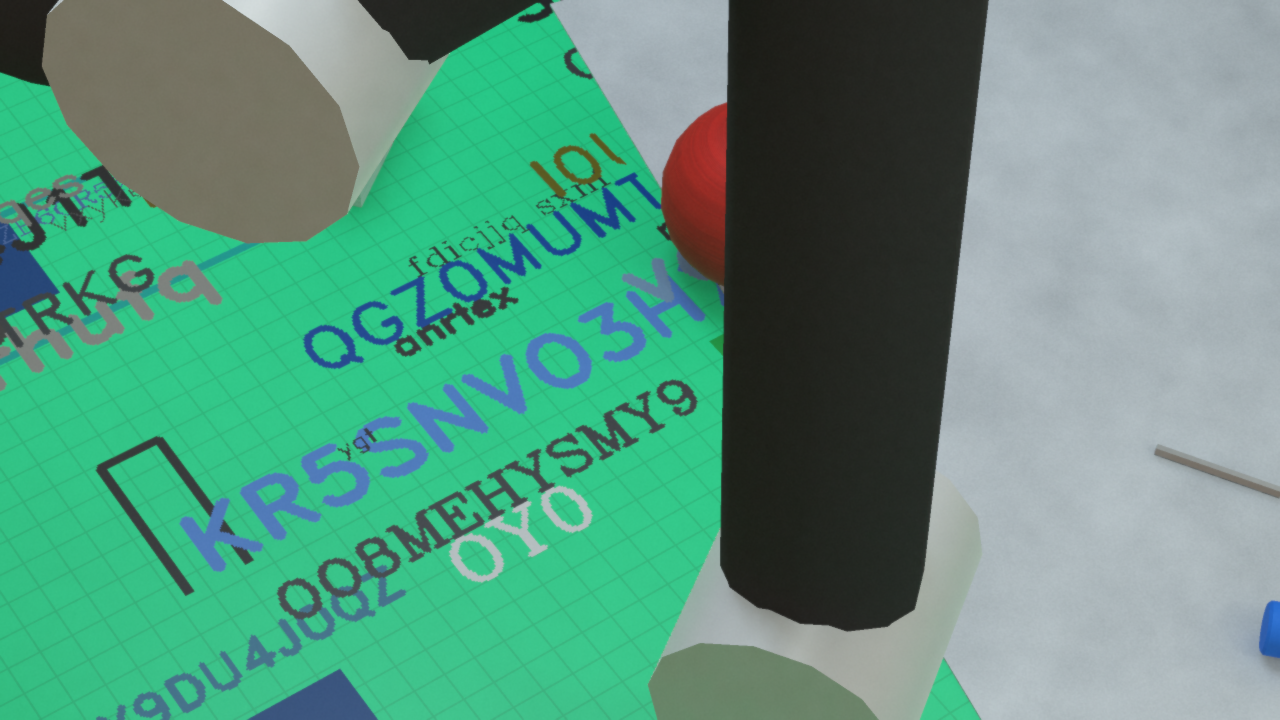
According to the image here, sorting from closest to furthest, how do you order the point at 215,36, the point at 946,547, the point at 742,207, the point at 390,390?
1. the point at 215,36
2. the point at 742,207
3. the point at 946,547
4. the point at 390,390

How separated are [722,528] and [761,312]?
4.03 inches

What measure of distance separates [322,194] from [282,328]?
0.424 m

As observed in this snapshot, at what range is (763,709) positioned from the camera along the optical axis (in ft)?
2.230

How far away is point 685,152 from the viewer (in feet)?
3.032

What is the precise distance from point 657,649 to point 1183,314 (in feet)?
0.786

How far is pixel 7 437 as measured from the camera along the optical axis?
35.61 inches

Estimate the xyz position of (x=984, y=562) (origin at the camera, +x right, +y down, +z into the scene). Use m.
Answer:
(0.114, 0.067, 0.882)

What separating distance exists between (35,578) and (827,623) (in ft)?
1.041

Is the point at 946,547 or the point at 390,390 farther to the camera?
the point at 390,390

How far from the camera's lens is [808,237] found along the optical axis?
56.1 cm

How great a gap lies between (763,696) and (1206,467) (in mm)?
286

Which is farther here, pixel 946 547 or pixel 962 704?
pixel 962 704

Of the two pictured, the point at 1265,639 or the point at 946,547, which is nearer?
the point at 946,547

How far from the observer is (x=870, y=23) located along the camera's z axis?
0.514 metres

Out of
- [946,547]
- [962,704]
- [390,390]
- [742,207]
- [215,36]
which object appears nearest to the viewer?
[215,36]

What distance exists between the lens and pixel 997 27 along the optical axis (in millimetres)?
1048

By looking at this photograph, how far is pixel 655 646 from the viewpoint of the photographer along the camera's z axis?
85.8 centimetres

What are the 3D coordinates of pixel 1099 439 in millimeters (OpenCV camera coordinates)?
(158, 27, 916)

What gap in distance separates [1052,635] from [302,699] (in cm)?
24.2

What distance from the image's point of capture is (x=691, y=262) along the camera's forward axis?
93.5 centimetres

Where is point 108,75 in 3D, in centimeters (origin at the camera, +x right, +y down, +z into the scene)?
(-10.4, -5.5, 51.9)

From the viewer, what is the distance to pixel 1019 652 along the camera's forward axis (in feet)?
2.818
